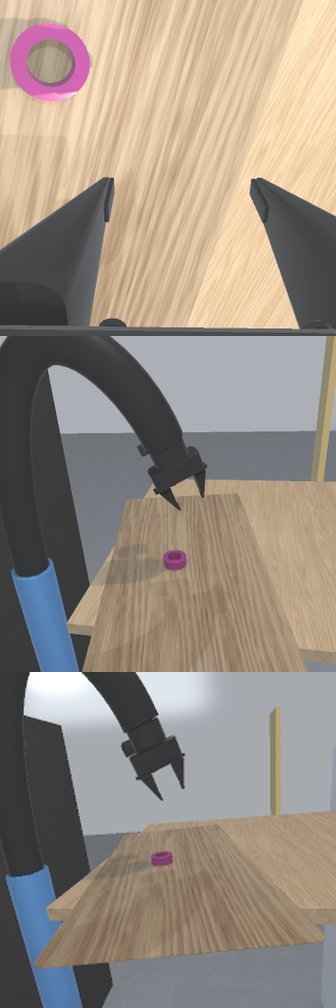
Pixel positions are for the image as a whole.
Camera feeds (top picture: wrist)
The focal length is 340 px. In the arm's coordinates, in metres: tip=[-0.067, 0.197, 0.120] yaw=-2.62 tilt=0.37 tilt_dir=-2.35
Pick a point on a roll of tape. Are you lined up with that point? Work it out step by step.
Roll of tape: pixel (55, 87)
Spot straight below the gripper: (97, 99)
Error right in the image ≈ -0.032 m
Error up in the image ≈ 0.014 m
Image right, in the arm's axes = (cos(yaw), sin(yaw)) = (cos(-2.62), sin(-2.62)) = (-0.867, -0.498)
Image up, in the arm's axes = (-sin(yaw), cos(yaw)) = (0.498, -0.867)
Move = error right * image right + error up * image up = -0.032 * (-0.867, -0.498) + 0.014 * (0.498, -0.867) = (0.035, 0.004) m
New position = tip + move = (-0.067, 0.197) + (0.035, 0.004) = (-0.032, 0.201) m
Length of the move = sqrt(0.035^2 + 0.004^2) = 0.035 m
Lined up (within 0.02 m)? 0.035 >= 0.02, so no
